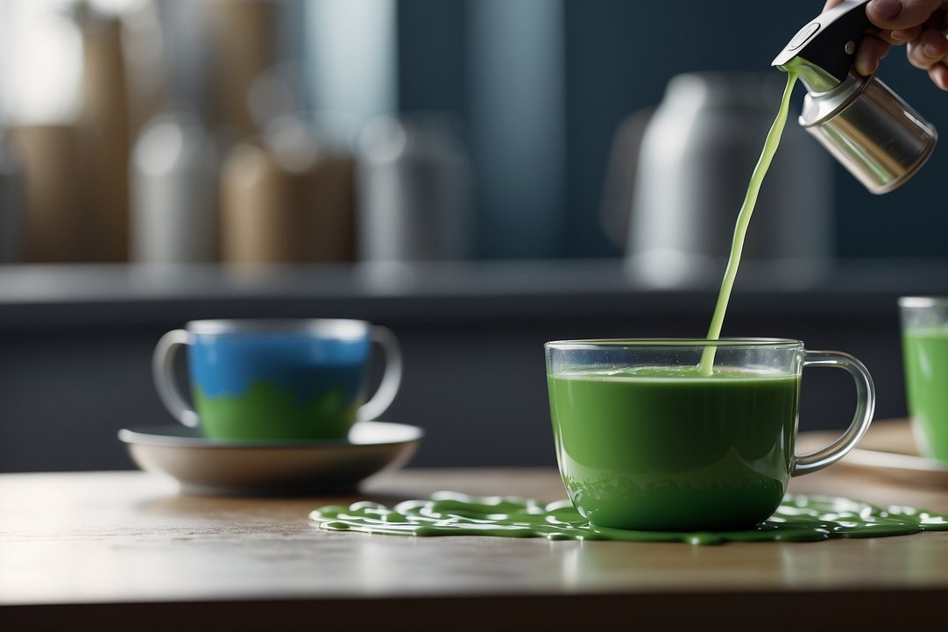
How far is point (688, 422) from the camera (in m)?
1.09
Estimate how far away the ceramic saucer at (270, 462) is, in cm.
123.4
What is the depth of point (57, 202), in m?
2.55
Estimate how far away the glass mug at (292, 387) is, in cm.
127.0
